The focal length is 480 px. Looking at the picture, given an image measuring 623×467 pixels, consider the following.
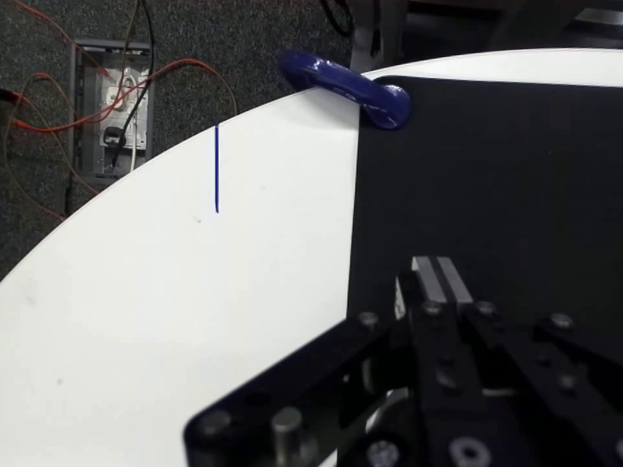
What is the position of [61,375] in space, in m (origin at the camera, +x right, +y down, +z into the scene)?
(-0.197, 0.114, 0.397)

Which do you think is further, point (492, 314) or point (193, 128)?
point (193, 128)

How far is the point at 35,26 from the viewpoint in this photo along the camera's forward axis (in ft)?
3.716

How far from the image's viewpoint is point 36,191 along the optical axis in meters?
1.192

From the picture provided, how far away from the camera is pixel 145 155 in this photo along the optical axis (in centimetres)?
113.0

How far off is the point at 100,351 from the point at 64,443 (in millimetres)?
87

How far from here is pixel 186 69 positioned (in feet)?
3.551

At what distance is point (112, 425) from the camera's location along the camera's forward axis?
1.299 feet

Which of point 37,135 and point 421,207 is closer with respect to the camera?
point 421,207

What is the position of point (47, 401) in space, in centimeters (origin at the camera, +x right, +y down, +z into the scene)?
(-21.1, 13.6, 40.2)

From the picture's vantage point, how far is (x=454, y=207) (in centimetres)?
32.7

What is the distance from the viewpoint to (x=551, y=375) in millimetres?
93

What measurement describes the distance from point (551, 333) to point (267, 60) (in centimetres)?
102.2

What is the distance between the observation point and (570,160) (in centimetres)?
31.0

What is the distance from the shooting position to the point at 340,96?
0.329 m

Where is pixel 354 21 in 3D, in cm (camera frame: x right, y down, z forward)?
(8.6, -41.7, 92.5)

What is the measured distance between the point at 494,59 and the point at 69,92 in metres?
1.089

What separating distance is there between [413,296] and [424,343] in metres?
0.040

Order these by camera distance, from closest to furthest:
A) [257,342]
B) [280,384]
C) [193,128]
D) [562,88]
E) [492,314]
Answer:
[280,384] < [492,314] < [562,88] < [257,342] < [193,128]

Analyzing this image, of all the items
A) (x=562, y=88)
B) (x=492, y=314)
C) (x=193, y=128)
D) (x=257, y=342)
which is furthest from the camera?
(x=193, y=128)

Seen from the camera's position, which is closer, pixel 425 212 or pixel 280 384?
pixel 280 384

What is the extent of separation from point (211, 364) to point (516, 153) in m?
0.275

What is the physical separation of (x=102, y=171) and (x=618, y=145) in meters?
1.112
